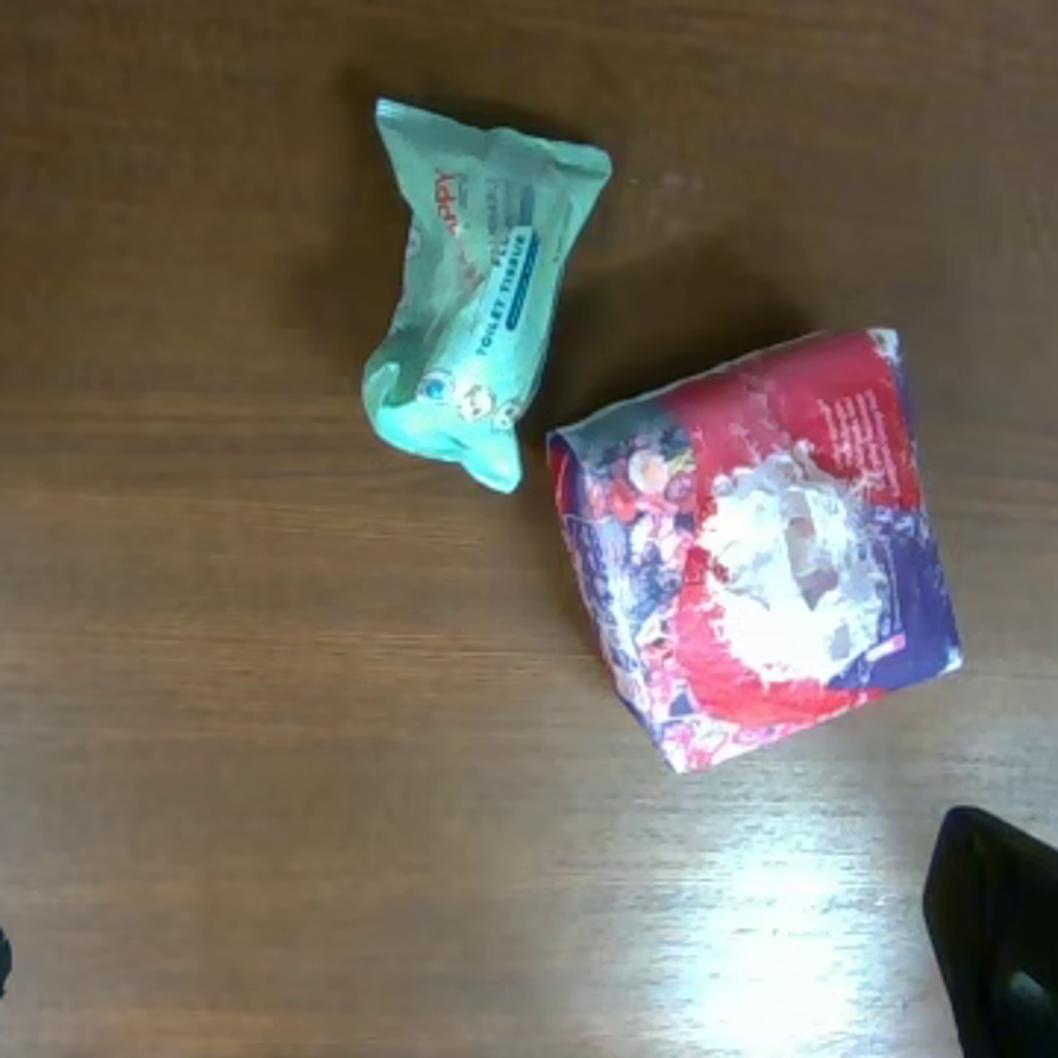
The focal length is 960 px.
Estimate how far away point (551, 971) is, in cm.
41.1
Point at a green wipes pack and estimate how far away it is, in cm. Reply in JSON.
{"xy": [498, 186], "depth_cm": 31.3}
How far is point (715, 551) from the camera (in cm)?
32.6
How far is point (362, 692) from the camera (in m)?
0.378
